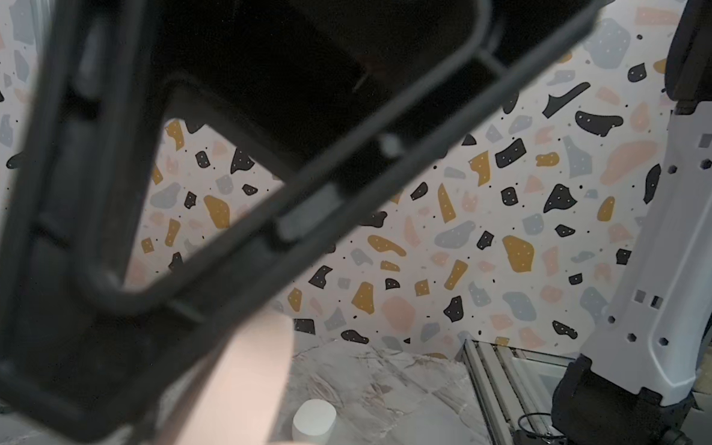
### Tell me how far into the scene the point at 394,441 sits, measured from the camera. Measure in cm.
43.8 cm.

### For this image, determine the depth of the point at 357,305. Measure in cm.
71.0 cm.

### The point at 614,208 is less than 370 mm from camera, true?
No.

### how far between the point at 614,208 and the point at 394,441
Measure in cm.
47.5 cm.

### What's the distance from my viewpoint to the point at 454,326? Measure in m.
0.711 m.

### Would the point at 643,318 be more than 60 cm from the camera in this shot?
No.

